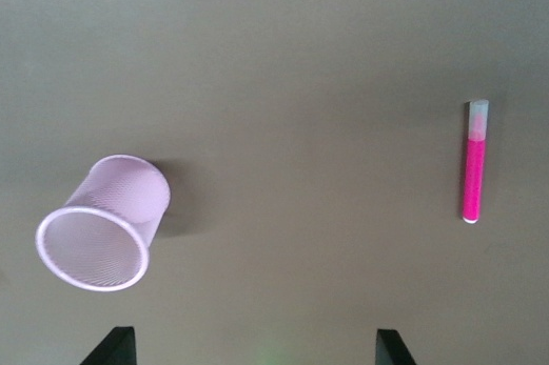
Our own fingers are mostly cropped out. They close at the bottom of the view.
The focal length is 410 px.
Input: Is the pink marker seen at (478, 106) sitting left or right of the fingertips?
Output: right
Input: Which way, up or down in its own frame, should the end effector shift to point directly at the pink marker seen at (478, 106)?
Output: up
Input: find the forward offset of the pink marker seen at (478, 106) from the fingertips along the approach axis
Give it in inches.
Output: 8.3
